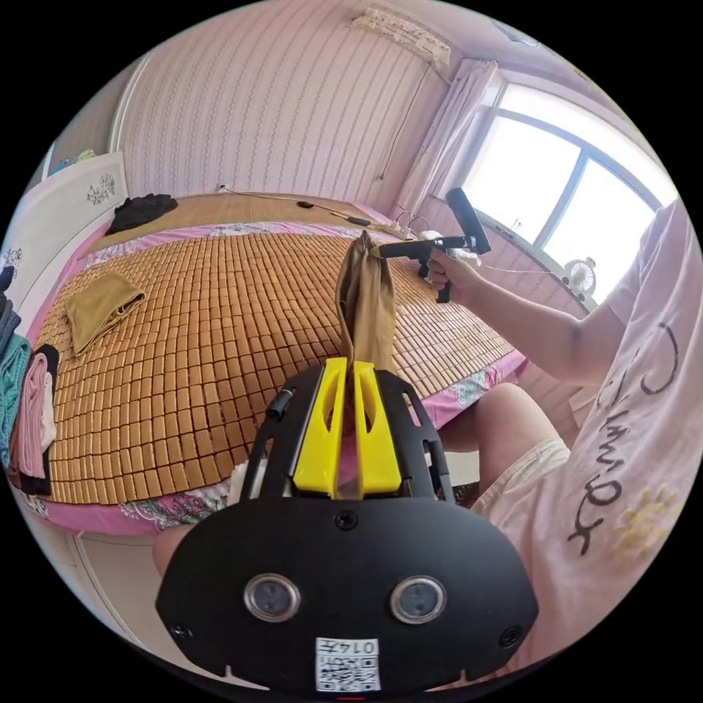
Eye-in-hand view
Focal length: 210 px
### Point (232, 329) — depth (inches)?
14.7 in.

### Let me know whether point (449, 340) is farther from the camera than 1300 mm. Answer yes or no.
No.

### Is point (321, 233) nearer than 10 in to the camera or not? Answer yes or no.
No.

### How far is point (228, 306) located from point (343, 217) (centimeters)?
113.5 cm.

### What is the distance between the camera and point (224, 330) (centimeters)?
36.6 cm.

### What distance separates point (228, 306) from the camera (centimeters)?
41.2 cm.

